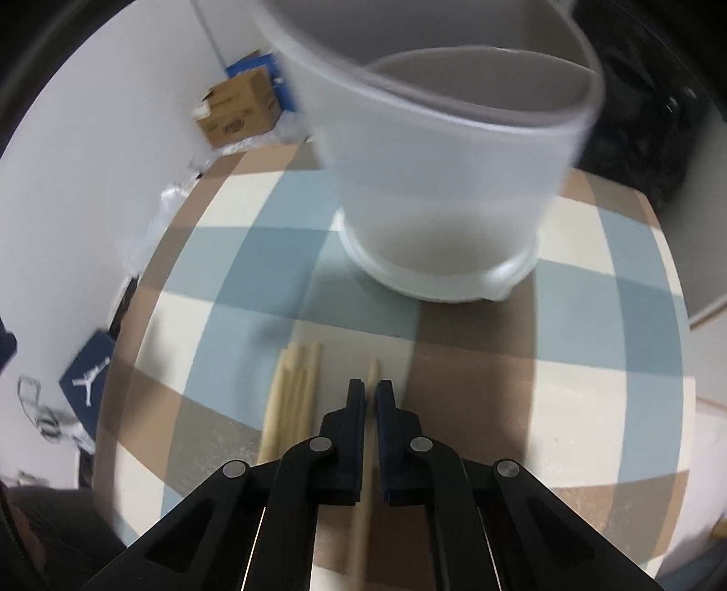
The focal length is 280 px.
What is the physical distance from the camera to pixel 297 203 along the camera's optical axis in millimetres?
184

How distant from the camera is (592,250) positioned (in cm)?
13.7

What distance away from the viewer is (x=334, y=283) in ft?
0.50

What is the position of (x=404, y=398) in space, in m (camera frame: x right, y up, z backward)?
(0.015, -0.038, -0.124)

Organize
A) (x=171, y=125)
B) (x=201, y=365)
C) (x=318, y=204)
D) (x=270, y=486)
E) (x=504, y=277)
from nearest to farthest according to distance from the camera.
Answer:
(x=270, y=486)
(x=504, y=277)
(x=201, y=365)
(x=318, y=204)
(x=171, y=125)

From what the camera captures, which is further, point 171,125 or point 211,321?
point 171,125

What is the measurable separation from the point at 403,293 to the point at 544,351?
79 mm

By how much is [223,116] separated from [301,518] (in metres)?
1.08

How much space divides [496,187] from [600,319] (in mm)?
116

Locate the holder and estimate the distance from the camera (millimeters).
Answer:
(435,181), 69 millimeters

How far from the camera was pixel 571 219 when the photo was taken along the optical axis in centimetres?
14.8

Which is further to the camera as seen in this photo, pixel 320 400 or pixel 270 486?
pixel 320 400

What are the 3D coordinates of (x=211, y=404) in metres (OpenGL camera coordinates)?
(-0.090, -0.050, -0.135)

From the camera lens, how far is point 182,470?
0.12 meters

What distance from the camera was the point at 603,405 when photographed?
10.3 centimetres

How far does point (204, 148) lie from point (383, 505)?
3.906ft

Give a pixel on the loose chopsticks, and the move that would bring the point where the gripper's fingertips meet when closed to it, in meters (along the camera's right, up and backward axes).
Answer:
[291, 400], offset (-0.040, -0.004, 0.002)

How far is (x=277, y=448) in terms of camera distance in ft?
0.39

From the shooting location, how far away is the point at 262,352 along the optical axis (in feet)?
0.47
